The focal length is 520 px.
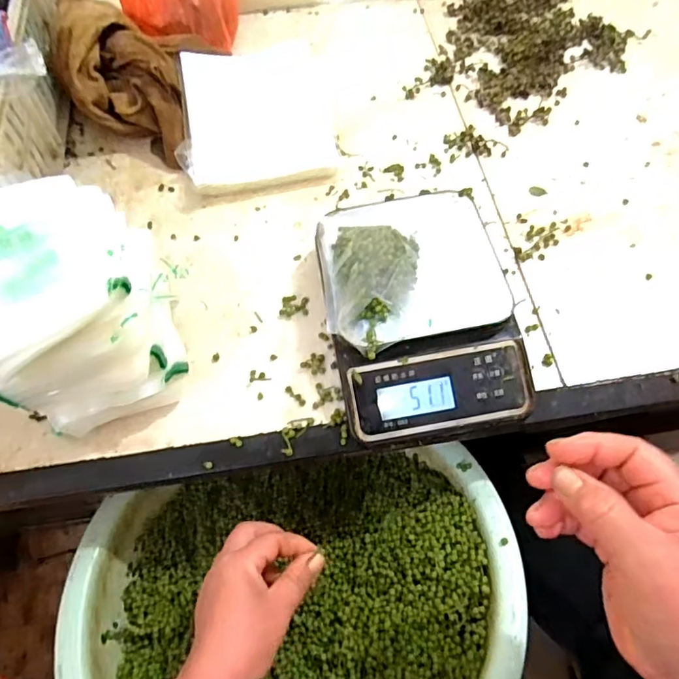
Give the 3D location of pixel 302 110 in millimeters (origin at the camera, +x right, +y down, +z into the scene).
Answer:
(-43, -267, 605)

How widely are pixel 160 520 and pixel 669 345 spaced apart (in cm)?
51.4

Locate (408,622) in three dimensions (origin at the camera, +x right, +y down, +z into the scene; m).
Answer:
(0.058, 0.240, 0.441)

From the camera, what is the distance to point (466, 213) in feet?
1.546

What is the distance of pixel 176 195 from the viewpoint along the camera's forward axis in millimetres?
569

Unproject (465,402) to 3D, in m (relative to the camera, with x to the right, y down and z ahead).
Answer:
(0.102, 0.051, 0.422)

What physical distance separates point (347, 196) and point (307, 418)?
25.3cm

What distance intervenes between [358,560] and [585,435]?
277 millimetres

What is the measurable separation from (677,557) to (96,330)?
1.156 feet

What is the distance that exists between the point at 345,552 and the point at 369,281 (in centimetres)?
26.8

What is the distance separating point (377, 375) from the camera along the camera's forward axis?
0.423 m

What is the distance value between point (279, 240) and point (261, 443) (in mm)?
212

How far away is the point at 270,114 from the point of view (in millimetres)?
597

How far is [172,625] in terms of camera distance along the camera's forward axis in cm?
47.5

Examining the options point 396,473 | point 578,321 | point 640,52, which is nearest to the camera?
point 578,321

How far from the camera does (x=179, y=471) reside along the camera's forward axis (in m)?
0.427

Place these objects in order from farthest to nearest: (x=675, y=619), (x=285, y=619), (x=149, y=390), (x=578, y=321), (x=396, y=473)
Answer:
1. (x=396, y=473)
2. (x=578, y=321)
3. (x=149, y=390)
4. (x=285, y=619)
5. (x=675, y=619)

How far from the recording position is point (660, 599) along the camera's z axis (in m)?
0.244

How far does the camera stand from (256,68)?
63.3 centimetres

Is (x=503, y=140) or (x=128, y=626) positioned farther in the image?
(x=503, y=140)

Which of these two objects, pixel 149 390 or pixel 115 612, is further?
pixel 115 612

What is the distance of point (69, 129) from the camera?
622mm
